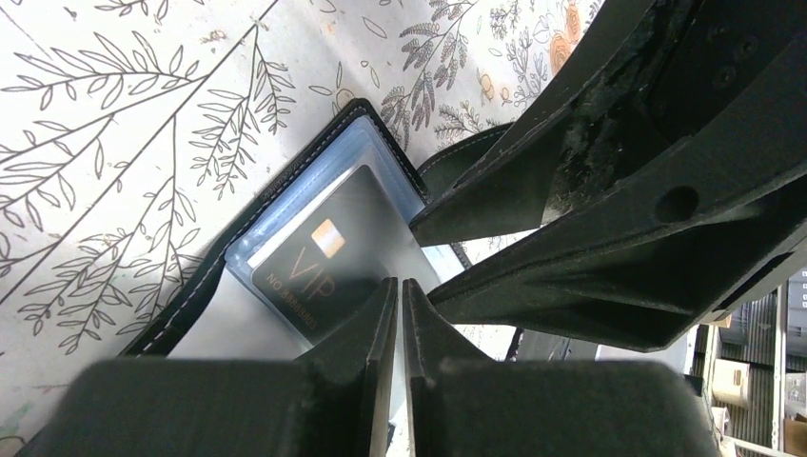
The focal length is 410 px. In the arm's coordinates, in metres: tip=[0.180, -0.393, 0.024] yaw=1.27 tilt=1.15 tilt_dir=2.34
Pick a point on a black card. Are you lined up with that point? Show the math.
Black card: at (324, 262)
Spot straight below the gripper: (399, 284)
Error right in the image ≈ -0.025 m
Error up in the image ≈ 0.008 m
Image right, in the arm's axes = (cos(yaw), sin(yaw)) = (cos(1.27), sin(1.27)) = (0.296, 0.955)
Image up, in the arm's axes = (-sin(yaw), cos(yaw)) = (-0.955, 0.296)
Move = error right × image right + error up × image up = -0.025 × (0.296, 0.955) + 0.008 × (-0.955, 0.296) = (-0.015, -0.022) m
Target = tip + move = (0.180, -0.393) + (-0.015, -0.022) = (0.165, -0.415) m
Length of the move = √((-0.015)² + (-0.022)²) = 0.027 m
Lined up (within 0.02 m)? 0.027 ≥ 0.02, so no
